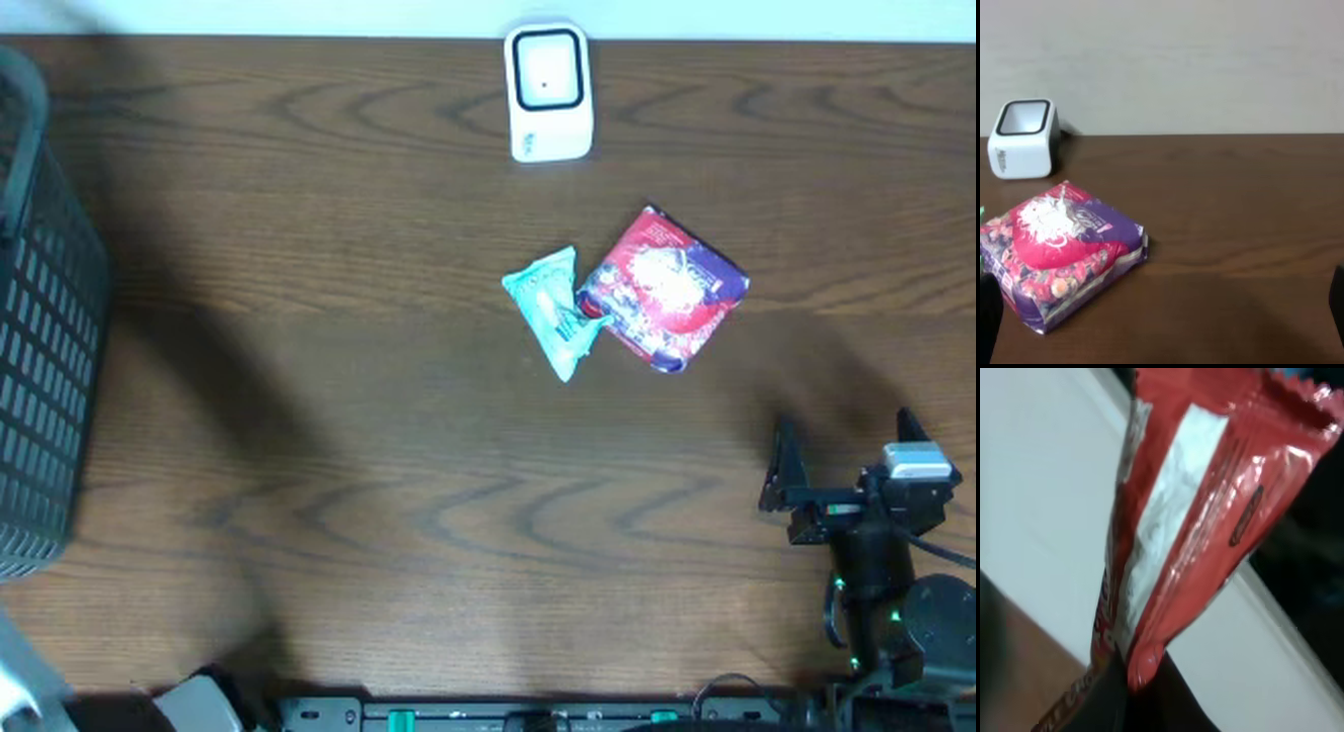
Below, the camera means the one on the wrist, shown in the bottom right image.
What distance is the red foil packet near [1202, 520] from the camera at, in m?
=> approx. 0.07 m
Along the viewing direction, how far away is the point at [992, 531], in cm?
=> approx. 50 cm
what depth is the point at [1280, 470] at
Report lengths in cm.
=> approx. 8 cm
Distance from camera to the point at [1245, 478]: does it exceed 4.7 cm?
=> yes
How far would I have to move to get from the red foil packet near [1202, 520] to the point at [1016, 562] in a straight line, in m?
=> approx. 0.51 m
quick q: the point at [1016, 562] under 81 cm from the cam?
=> yes
